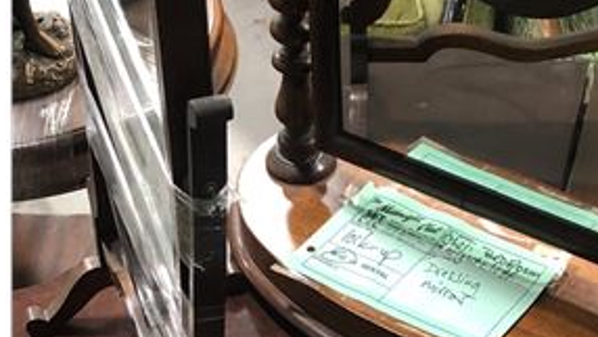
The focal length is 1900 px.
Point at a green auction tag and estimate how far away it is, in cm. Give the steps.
Position in the image: (427, 266)
Endpoints: (310, 237), (538, 296)
Span in pixels = √((538 - 310)² + (296 - 237)²) = 236 px
True span ≈ 21.5 cm
Distance from the camera = focal length × true span / span in pixels = 1900 × 21.5 / 236 = 173.1 cm
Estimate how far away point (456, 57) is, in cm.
171.4
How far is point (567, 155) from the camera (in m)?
1.690
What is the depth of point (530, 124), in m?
1.707
